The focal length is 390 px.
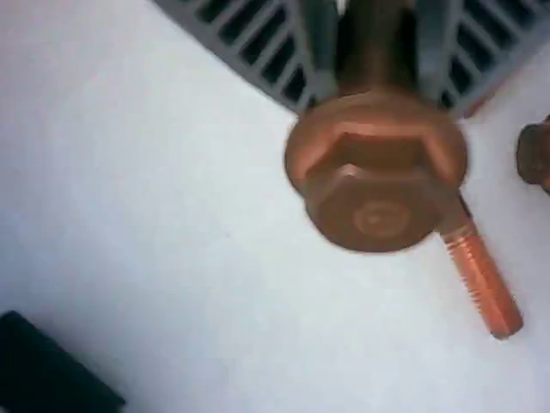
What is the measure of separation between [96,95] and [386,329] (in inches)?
8.10

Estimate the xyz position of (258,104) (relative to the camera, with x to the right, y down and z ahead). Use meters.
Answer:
(-0.004, -0.052, 0.208)

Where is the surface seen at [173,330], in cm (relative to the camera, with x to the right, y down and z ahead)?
(-5.5, 7.6, 23.1)

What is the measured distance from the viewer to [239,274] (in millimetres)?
224

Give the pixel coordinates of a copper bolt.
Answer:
[377, 176]

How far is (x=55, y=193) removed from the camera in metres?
0.22

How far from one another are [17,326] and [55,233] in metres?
0.06

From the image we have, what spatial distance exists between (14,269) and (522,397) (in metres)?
0.30

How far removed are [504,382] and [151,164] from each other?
233 mm

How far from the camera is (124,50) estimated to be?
207 mm

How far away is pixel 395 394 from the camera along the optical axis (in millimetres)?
224

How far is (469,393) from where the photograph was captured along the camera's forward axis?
8.74 inches

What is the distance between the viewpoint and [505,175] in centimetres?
20.6

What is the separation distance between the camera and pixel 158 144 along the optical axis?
215 millimetres

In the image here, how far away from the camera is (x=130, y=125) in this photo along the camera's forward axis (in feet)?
0.70
